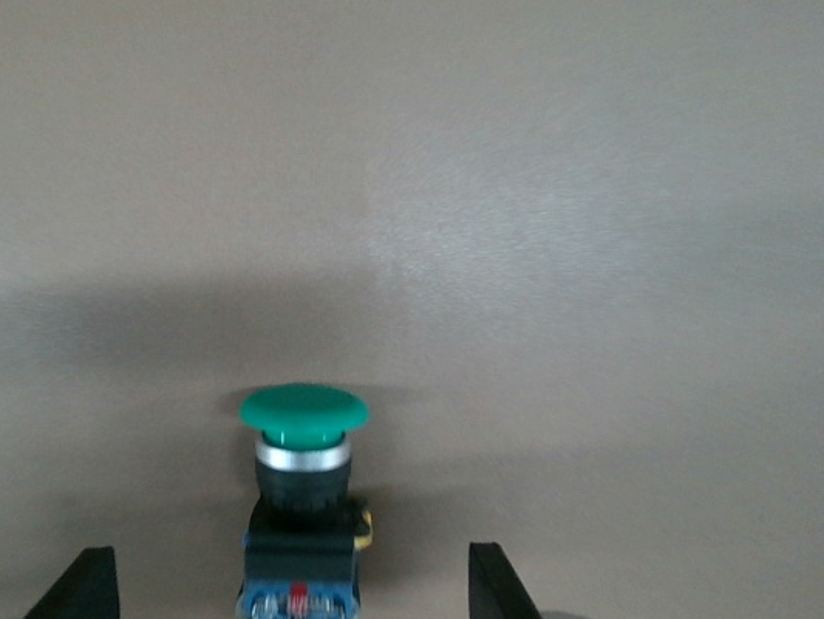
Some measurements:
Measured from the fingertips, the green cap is 4.0cm away.
